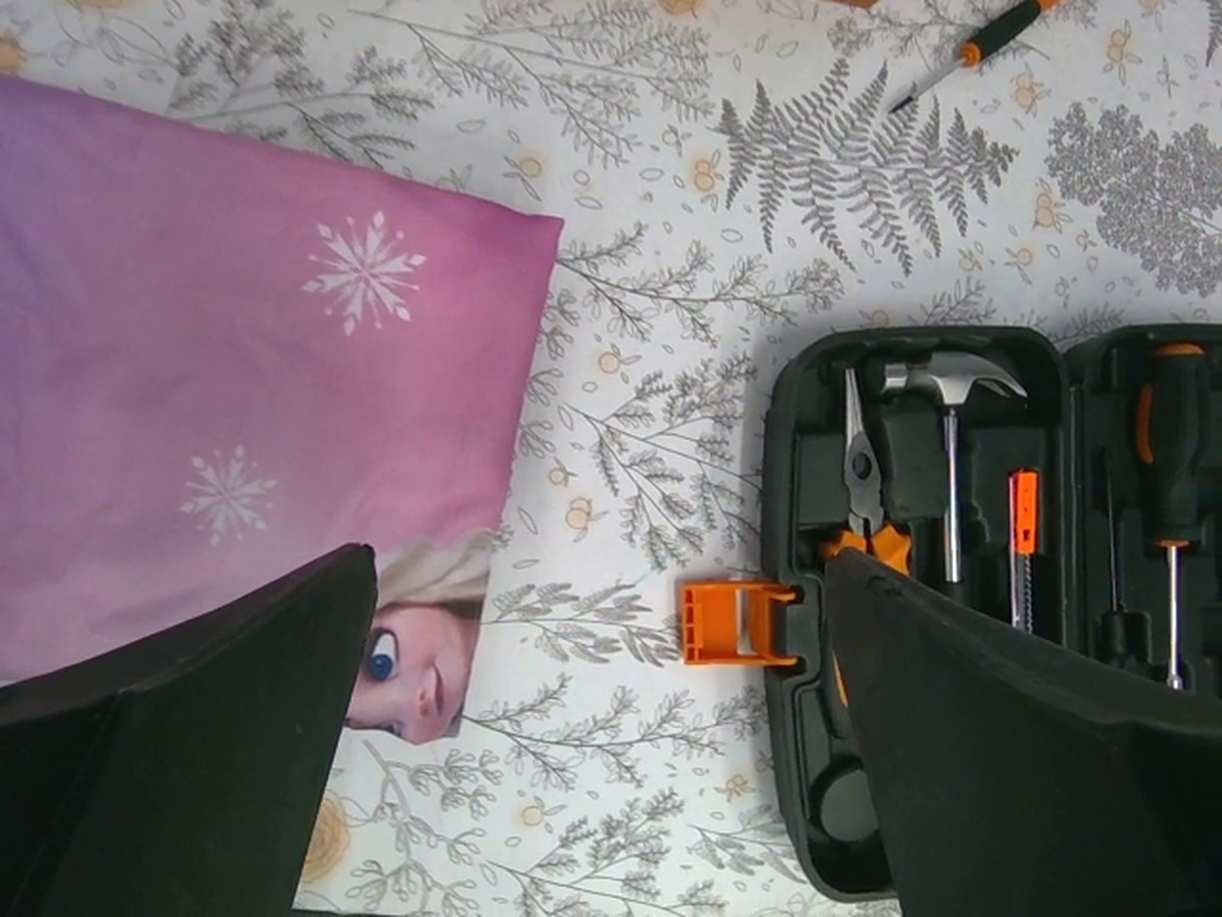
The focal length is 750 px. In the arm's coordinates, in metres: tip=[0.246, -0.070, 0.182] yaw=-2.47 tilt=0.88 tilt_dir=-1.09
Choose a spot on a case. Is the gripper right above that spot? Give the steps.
Case: at (802, 478)
Where the gripper would land: (511, 503)
Offset right in the image ≈ 0.120 m
Offset up in the image ≈ 0.012 m
Image right, in the arm's axes = (cos(yaw), sin(yaw)) = (cos(-2.47), sin(-2.47)) = (-0.783, -0.622)
Image up, in the arm's axes = (-sin(yaw), cos(yaw)) = (0.622, -0.783)
Move = offset right * image right + offset up * image up = 0.120 * (-0.783, -0.622) + 0.012 * (0.622, -0.783) = (-0.086, -0.084) m
New position = tip + move = (0.246, -0.070) + (-0.086, -0.084) = (0.160, -0.154) m
Length of the move = sqrt((-0.086)^2 + (-0.084)^2) = 0.120 m
Lined up (within 0.02 m)? 0.120 >= 0.02, so no
